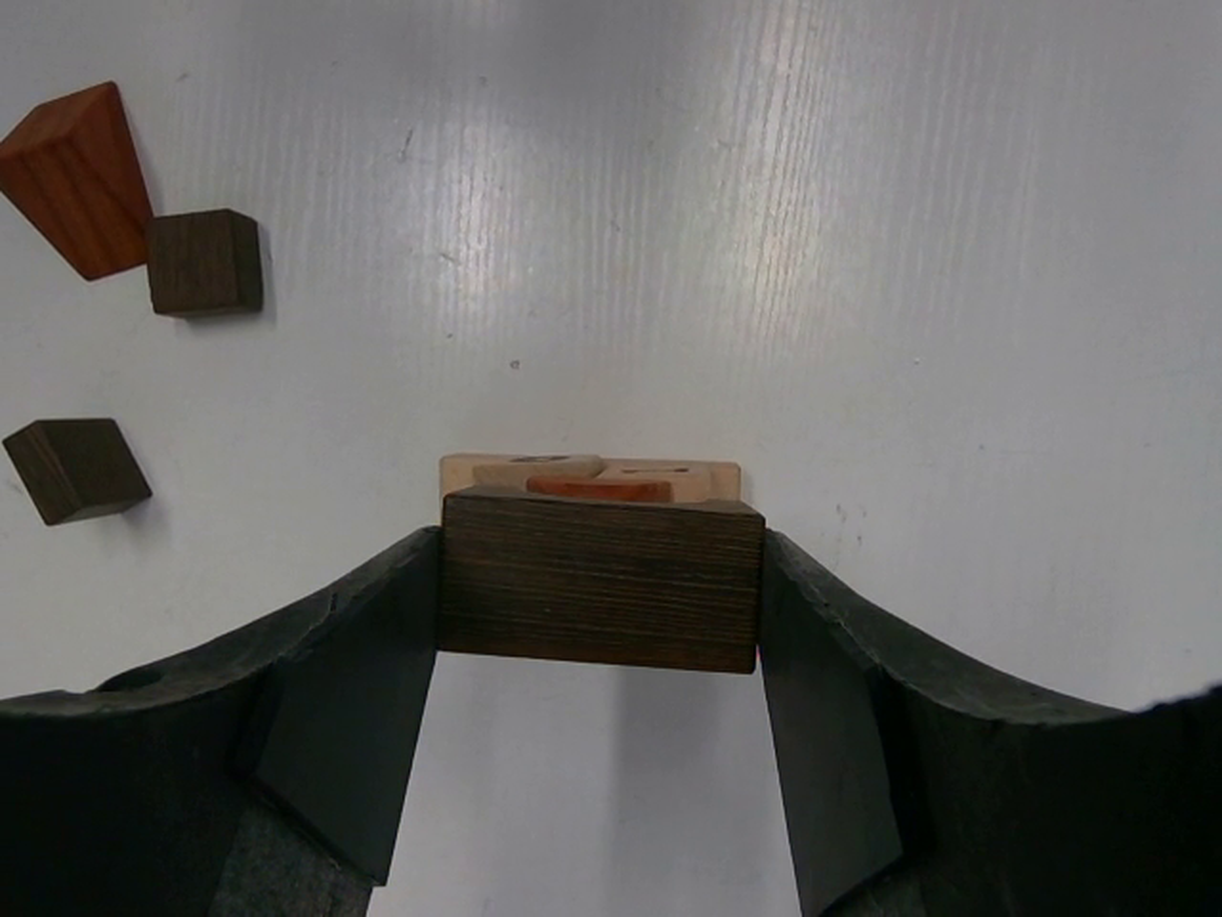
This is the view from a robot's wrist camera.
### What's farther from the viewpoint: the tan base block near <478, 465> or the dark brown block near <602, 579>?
The more distant is the tan base block.

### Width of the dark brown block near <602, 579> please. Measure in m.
The dark brown block near <602, 579>: about 0.03 m.

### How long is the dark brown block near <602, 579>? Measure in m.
Roughly 0.06 m.

